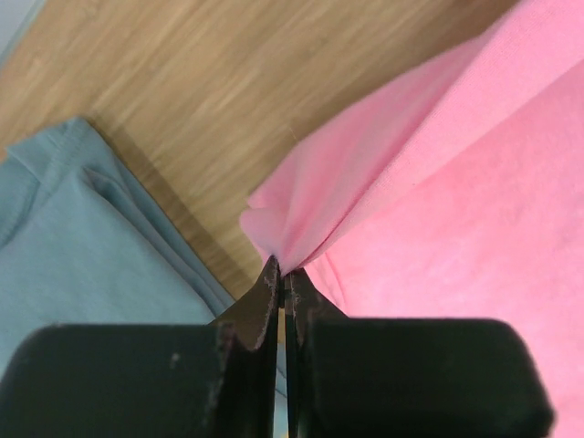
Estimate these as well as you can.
Tell me the distance from the viewpoint to point x=409, y=220. No need to be exact.
Approximately 0.19 meters.

I'm wondering how far point x=3, y=259 is from point x=139, y=214. No need to be exact.
Approximately 0.08 meters.

Which is nearer to the camera, would you say: point x=488, y=95 or point x=3, y=259?
Point x=488, y=95.

Distance of point x=126, y=318 from the lens? No need to be exact.
Approximately 0.20 meters.

Need the closer of point x=565, y=245 and point x=187, y=196 to the camera.
Point x=565, y=245.

Give me the range from the camera to point x=139, y=214. No need to be exact.
Approximately 0.20 meters.

Now find how far point x=409, y=220 is from point x=488, y=95. No need to be exact.
Approximately 0.07 meters.

